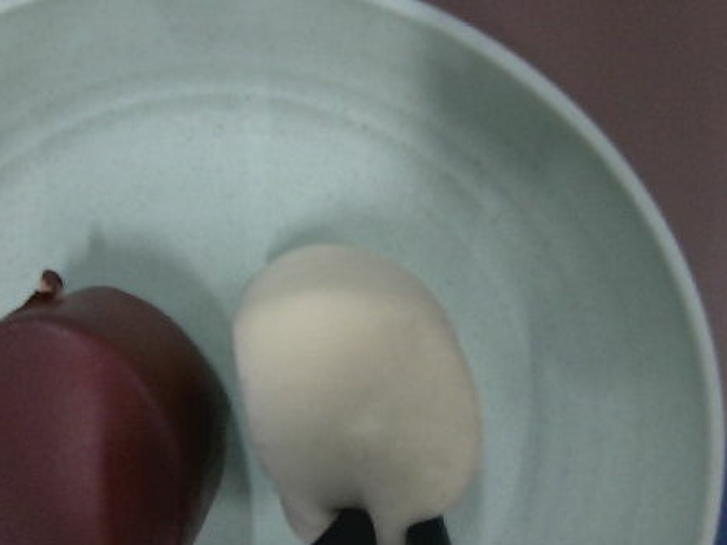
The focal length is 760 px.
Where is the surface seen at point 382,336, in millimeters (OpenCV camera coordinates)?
(4, 13, 150)

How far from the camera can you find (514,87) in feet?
0.45

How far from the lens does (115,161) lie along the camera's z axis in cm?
15.4

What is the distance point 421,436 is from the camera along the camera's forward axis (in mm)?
150

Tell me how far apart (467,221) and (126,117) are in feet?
0.24

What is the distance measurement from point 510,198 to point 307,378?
0.06 m

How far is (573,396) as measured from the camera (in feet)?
0.54

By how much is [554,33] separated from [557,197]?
0.118 ft

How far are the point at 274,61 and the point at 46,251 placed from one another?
2.49 inches

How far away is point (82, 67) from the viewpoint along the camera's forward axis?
0.14 meters

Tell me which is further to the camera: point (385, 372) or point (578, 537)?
point (578, 537)

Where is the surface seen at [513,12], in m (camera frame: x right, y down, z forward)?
(0.031, -0.054, 0.157)

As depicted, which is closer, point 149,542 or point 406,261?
point 149,542

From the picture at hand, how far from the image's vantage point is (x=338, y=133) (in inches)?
6.08

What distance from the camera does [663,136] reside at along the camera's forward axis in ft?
0.54

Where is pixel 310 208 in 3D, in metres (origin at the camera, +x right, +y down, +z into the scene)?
(-0.011, -0.013, 0.159)

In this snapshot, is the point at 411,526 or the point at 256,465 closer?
the point at 411,526

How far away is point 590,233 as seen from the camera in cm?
15.0

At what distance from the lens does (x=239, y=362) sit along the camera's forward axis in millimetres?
155

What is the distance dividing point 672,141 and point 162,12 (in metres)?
0.11
